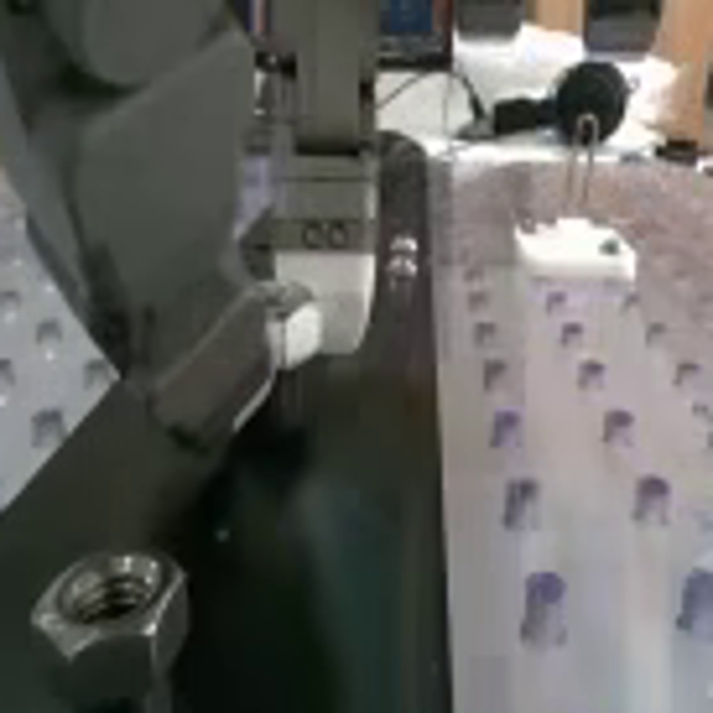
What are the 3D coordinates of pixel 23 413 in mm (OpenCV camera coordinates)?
(-72, 9, 168)

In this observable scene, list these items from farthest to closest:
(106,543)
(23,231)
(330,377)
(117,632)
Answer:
1. (23,231)
2. (330,377)
3. (106,543)
4. (117,632)

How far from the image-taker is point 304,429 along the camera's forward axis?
0.14 metres

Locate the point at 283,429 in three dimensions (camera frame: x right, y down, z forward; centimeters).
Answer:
(-1.3, 1.0, 13.9)

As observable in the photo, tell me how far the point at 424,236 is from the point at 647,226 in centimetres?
11.4

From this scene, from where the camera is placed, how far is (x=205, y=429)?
109mm

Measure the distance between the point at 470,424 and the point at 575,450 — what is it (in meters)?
0.02

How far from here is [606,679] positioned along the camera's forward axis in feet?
0.31

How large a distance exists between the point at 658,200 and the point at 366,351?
24.2 centimetres

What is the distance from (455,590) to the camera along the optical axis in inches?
4.32

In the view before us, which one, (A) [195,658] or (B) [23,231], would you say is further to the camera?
(B) [23,231]

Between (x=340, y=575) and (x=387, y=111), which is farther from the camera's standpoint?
(x=387, y=111)

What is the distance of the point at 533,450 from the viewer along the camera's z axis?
0.474ft

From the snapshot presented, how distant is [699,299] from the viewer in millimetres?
218

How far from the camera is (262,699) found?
0.09 meters

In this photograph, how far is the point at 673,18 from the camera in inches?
95.11

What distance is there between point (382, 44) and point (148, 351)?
1028 mm

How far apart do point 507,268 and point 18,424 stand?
156 millimetres

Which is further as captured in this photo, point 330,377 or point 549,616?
point 330,377

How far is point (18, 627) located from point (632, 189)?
0.35 m

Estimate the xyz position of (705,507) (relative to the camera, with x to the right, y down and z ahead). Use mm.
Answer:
(63, 21, 124)

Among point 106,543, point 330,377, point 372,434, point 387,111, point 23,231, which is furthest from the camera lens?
point 387,111

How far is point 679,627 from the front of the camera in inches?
3.94
